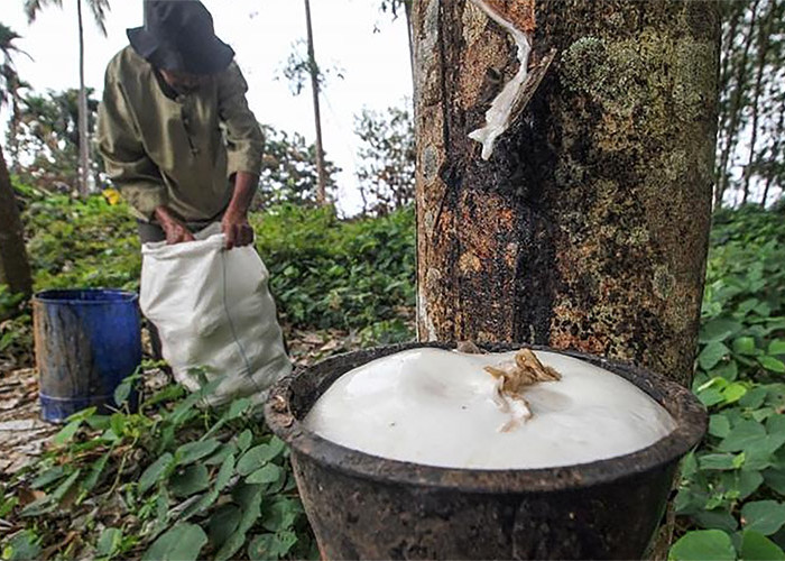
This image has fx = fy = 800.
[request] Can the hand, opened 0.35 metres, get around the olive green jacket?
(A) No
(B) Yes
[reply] (A) No
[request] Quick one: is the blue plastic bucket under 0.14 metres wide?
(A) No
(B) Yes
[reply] (A) No
